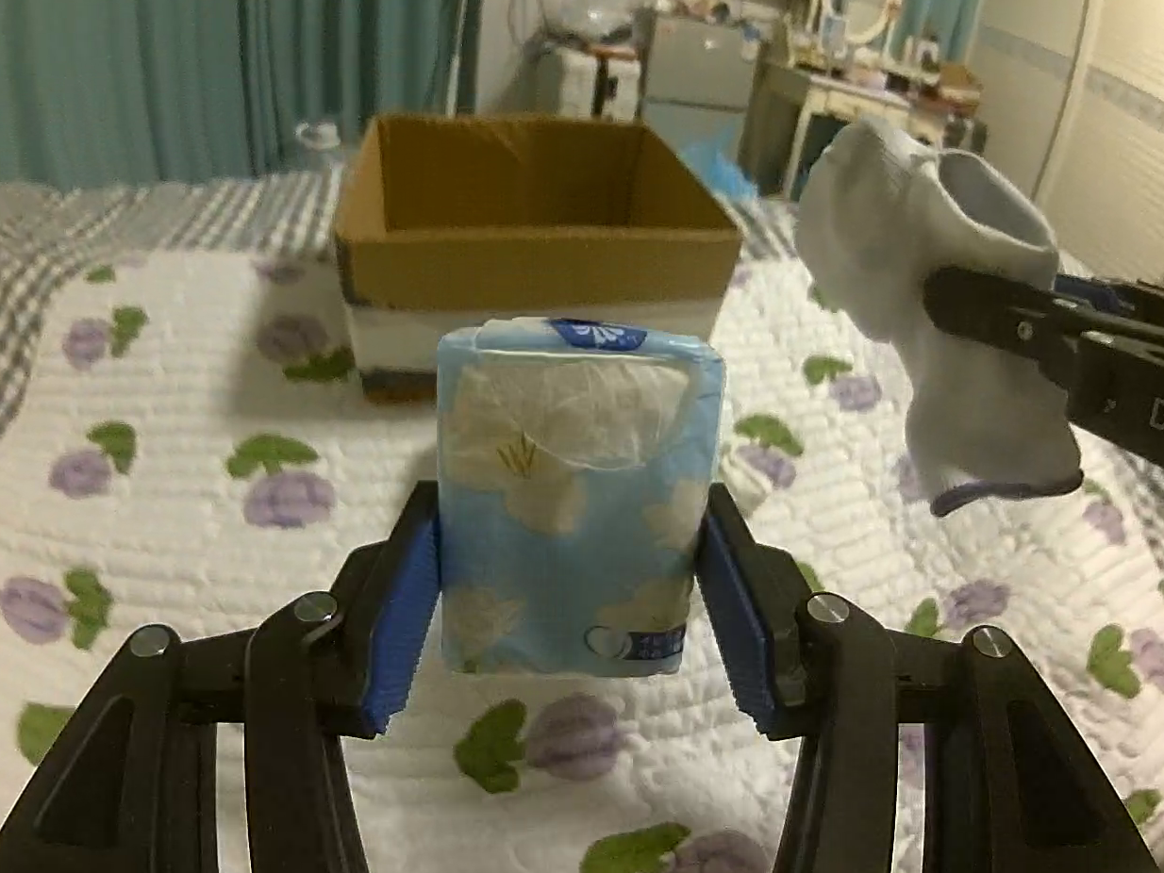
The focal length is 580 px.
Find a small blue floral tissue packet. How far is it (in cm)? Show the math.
Position in the image: (574, 433)
Opposite edges: (438, 492), (705, 502)
Apparent size = √((705 - 438)² + (502 - 492)²) = 267 px
Real size ≈ 4.8 cm
Depth = focal length · real size / apparent size = 580 · 4.8 / 267 = 10.4 cm
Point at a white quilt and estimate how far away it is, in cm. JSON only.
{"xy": [108, 514], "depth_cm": 23.5}
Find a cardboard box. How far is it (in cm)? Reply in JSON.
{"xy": [502, 237], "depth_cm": 27.4}
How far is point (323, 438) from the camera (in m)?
0.305
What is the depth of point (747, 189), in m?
1.592
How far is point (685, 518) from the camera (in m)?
0.102
